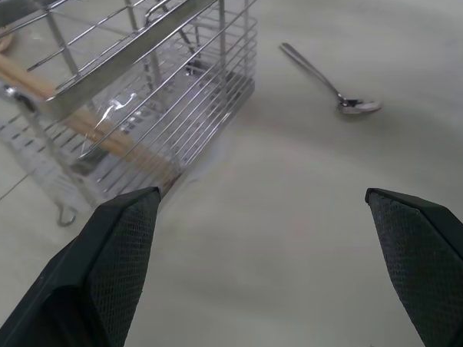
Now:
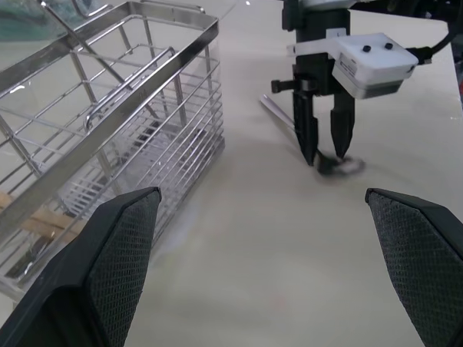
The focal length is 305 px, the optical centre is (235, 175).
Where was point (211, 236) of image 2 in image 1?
[238, 168]
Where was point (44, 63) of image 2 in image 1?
out of view
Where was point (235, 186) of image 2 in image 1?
[262, 127]
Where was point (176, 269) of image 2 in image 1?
[204, 192]
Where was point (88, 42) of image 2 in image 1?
out of view
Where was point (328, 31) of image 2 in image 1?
out of view
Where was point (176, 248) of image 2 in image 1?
[204, 175]
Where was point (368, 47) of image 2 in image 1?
out of view
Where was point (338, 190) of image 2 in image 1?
[362, 137]
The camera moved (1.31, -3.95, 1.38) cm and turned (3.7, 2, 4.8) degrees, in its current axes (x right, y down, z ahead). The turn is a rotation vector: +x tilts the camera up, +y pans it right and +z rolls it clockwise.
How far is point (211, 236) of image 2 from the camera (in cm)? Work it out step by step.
Same point in image 1: (238, 168)
Lens distortion: small
Corrected for the turn = (238, 168) rotated by (-3.7, -2, -4.8) degrees = (228, 188)
Shift in y = 188 − 236 = -48 px
Pixels from centre = 188 − 175 = 13 px
Depth = (focal length × move down − pixels from centre × move ahead) / shift = (305 × (-3.95) − 13 × 1.38) / (-48) = (-1204.75 − 17.94) / (-48) = -1222.69 / (-48) = 25.5 cm
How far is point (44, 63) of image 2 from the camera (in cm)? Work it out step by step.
Same point in image 1: out of view, so can't triangulate
Depth ≈ 20.0 cm
